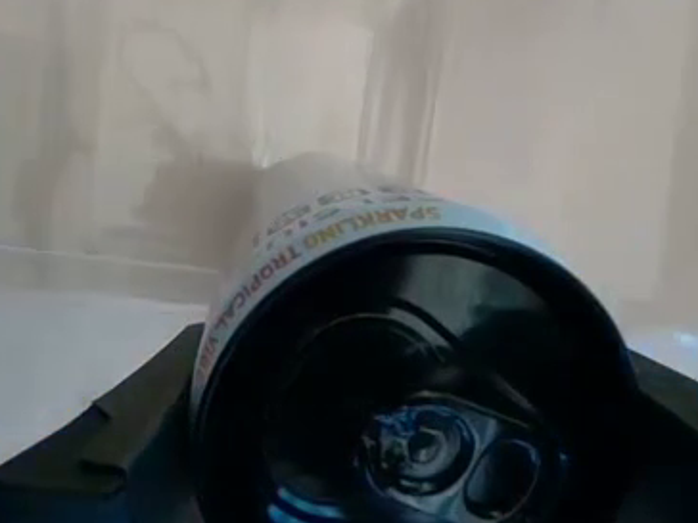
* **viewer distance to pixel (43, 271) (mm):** 218
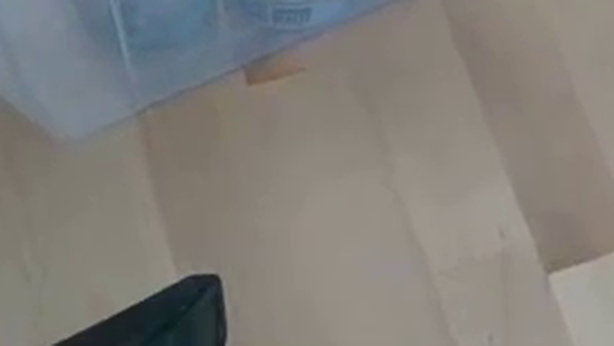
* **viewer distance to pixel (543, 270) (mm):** 298
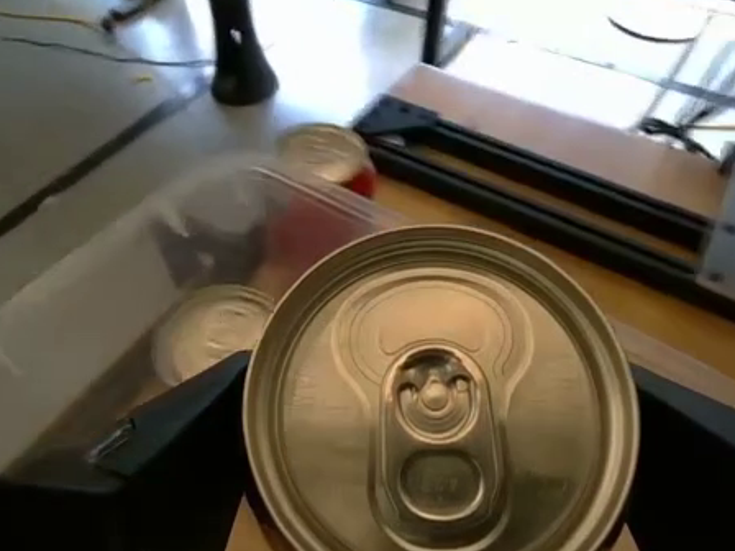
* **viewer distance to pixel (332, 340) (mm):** 88
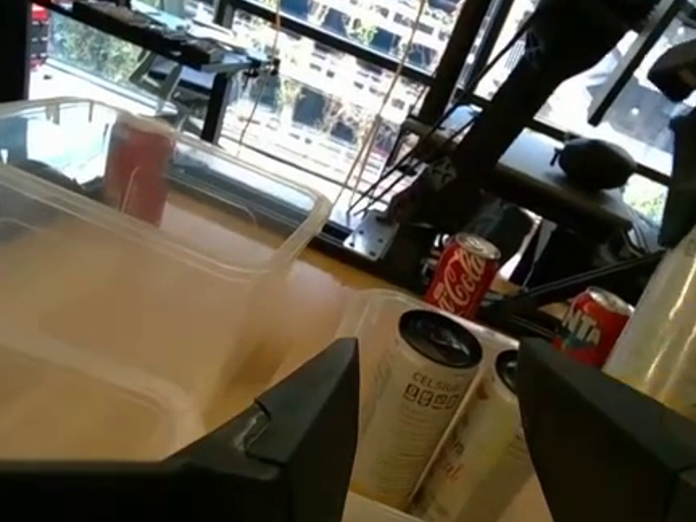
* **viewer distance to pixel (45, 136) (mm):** 453
